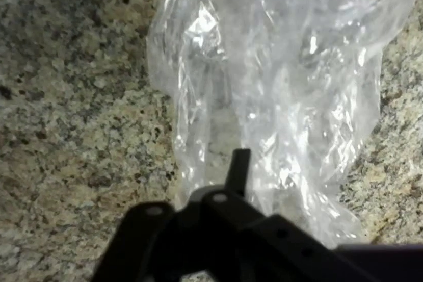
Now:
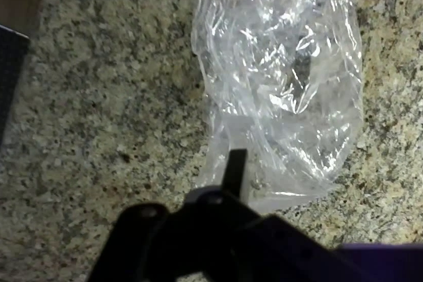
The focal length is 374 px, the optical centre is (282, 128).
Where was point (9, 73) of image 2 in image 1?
out of view
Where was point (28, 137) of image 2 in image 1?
out of view
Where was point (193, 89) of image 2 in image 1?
[119, 4]
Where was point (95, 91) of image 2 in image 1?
out of view
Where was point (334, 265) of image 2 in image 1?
on the gripper
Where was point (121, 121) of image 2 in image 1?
out of view
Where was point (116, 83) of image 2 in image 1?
out of view
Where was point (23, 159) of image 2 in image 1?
out of view
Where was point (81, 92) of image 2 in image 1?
out of view
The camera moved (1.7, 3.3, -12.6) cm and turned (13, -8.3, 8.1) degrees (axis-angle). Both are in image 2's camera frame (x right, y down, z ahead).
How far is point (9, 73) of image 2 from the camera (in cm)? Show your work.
Same point in image 1: out of view, so can't triangulate
Estimated depth ≈ 125.2 cm
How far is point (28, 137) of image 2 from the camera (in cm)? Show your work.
Same point in image 1: out of view, so can't triangulate
Estimated depth ≈ 42.1 cm
